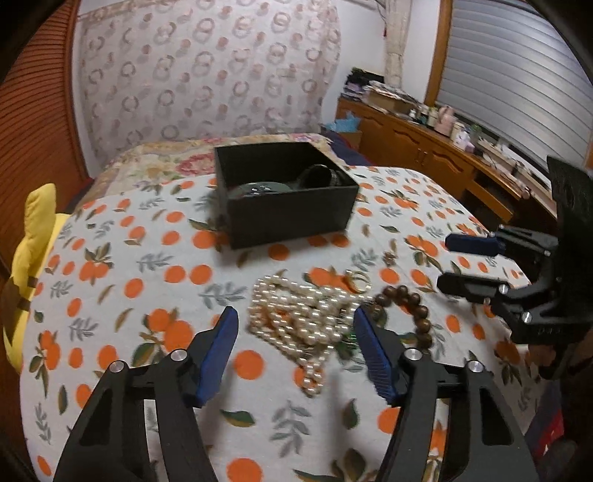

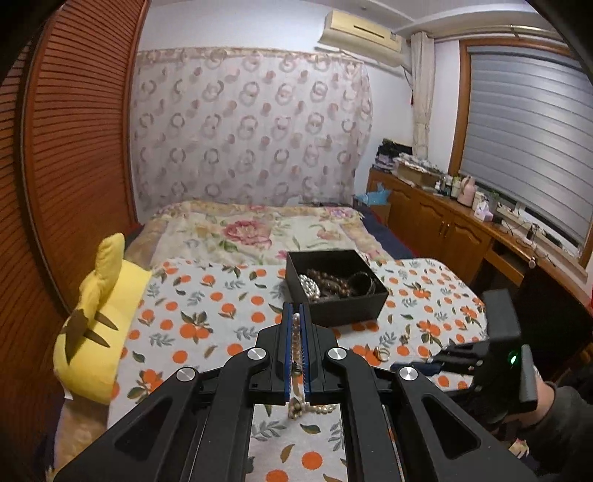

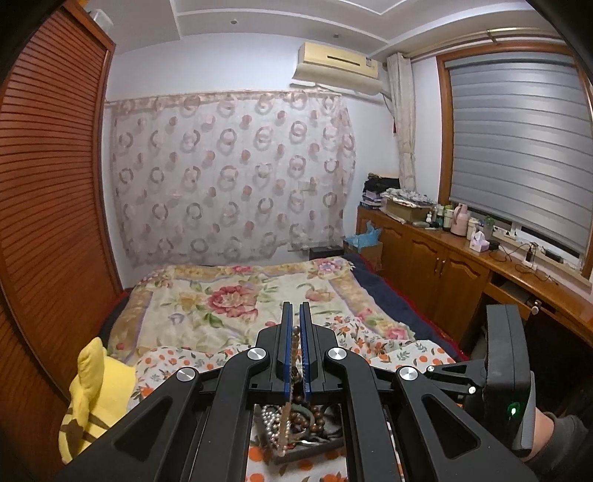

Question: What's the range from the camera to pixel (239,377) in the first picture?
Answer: 0.130 metres.

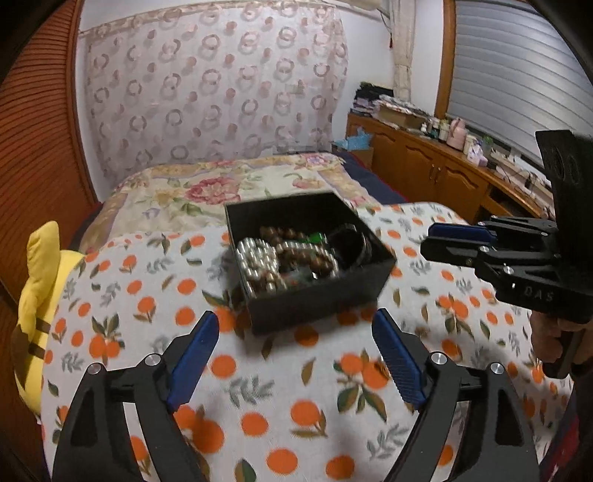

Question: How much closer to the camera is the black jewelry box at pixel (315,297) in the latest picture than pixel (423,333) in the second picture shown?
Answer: 0.150 metres.

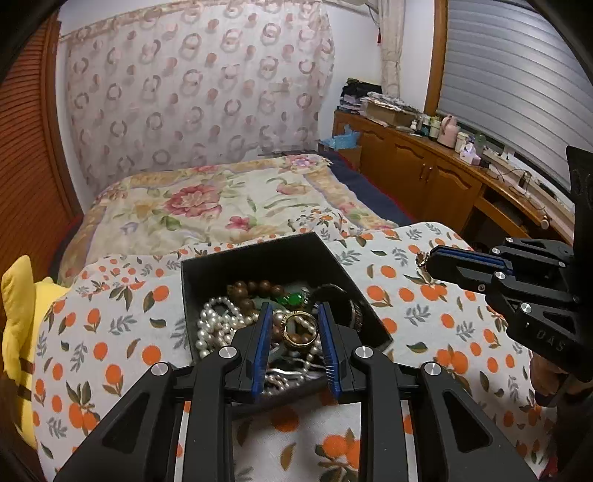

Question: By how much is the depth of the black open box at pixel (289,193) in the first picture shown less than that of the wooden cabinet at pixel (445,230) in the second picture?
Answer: 1.227 metres.

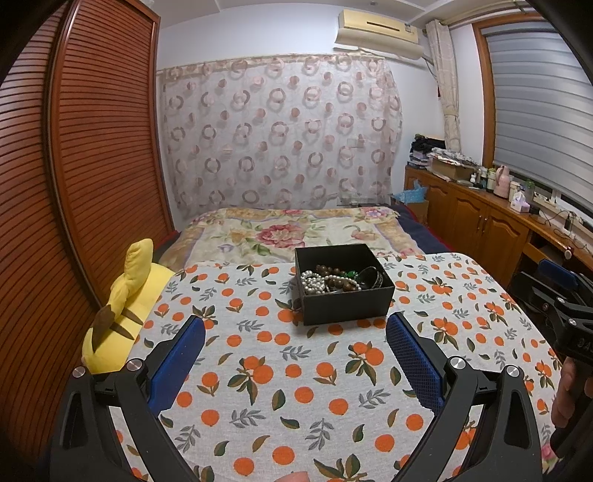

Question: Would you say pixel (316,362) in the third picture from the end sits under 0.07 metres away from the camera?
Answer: No.

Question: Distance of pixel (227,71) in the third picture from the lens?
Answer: 1.494 metres.

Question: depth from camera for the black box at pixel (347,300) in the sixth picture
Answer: 0.292 metres.

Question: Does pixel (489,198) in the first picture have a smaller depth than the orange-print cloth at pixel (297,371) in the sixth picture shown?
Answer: No.

